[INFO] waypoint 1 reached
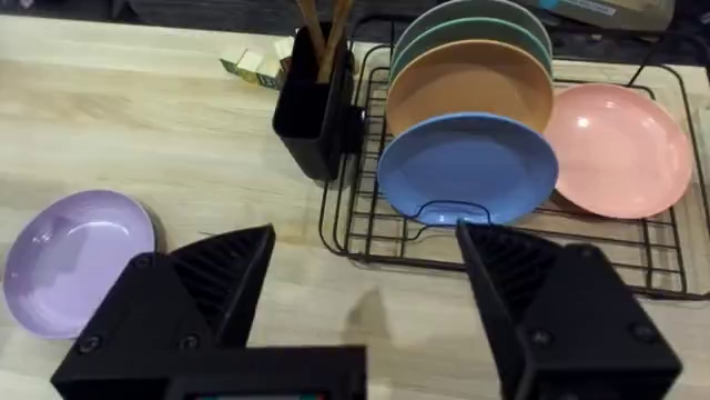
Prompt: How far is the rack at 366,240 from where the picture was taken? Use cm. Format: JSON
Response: {"result_cm": 48.3}

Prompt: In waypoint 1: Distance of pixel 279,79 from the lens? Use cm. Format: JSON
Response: {"result_cm": 55.9}

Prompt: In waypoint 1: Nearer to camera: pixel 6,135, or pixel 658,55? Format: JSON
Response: {"result": "pixel 6,135"}

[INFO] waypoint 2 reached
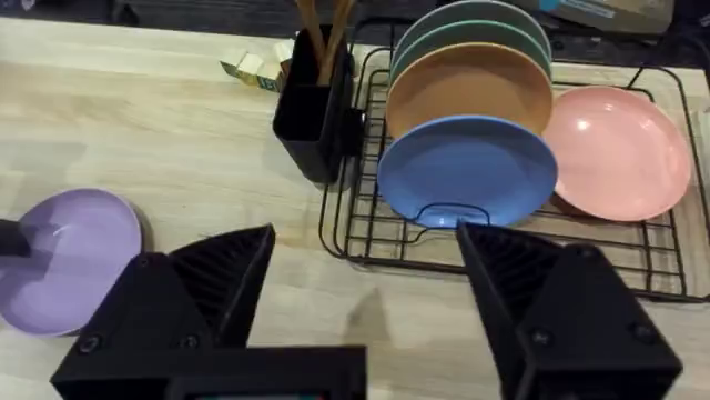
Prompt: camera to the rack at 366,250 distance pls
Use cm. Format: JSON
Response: {"result_cm": 47.9}

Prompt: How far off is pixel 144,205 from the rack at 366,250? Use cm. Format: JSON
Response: {"result_cm": 29.2}

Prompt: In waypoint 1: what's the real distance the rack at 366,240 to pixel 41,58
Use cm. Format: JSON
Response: {"result_cm": 58.2}

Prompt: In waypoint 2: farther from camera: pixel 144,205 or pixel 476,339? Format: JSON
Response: {"result": "pixel 144,205"}

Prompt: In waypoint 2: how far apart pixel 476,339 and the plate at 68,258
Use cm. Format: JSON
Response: {"result_cm": 49.4}

